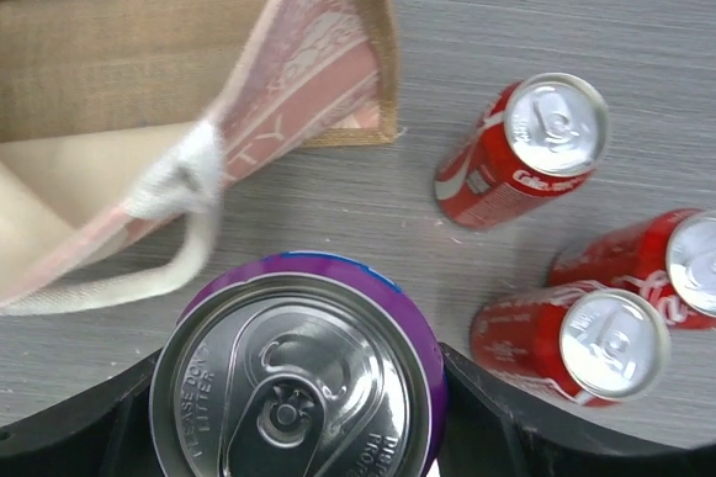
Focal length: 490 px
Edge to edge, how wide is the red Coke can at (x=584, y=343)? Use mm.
59 mm.
